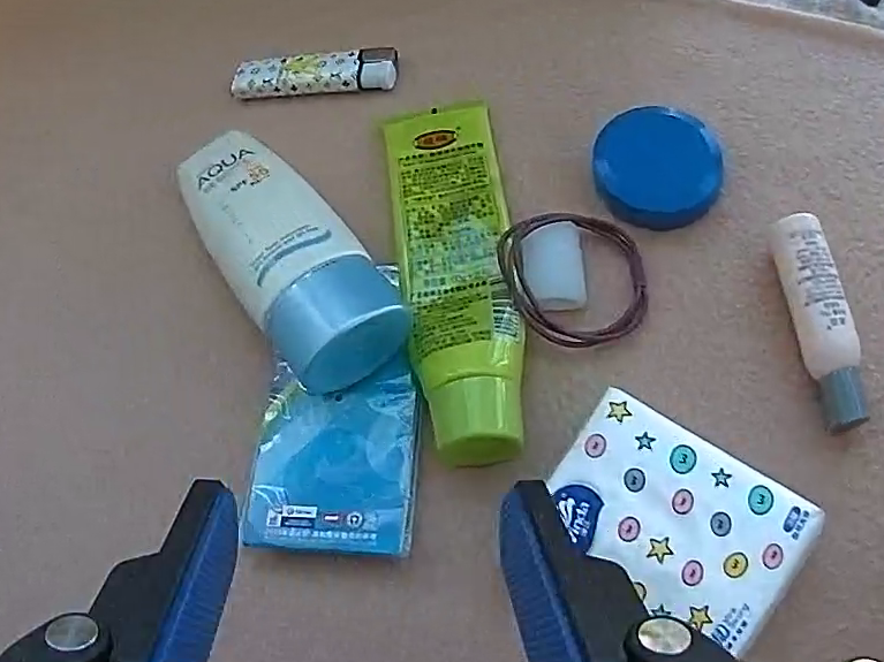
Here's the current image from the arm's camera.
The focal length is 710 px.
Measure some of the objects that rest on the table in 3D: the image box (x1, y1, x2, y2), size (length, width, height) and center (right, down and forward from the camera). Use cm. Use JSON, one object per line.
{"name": "small white tube", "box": [771, 213, 869, 433], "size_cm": [7.0, 1.9, 2.1], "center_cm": [12.4, -0.2, 21.2]}
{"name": "blue round lid", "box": [264, 254, 411, 395], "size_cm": [4.1, 3.2, 3.6], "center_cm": [-3.2, 0.1, 23.9]}
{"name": "green squeeze tube", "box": [383, 102, 524, 466], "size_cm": [14.7, 4.2, 2.6], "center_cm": [0.5, -2.5, 24.8]}

